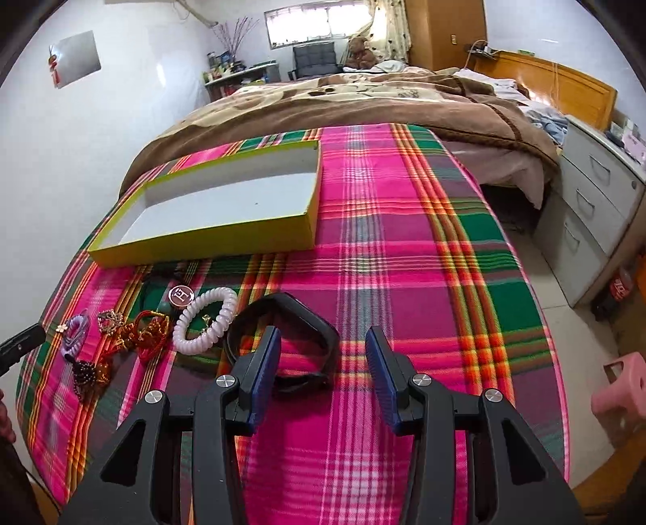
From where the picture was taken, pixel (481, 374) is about 4.2 inches away.
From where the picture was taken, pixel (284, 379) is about 4.4 inches away.
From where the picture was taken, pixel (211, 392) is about 2.7 inches away.
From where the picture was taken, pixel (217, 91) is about 79.9 inches away.
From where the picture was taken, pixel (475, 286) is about 5.7 inches away.
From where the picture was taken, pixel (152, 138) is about 55.5 inches away.
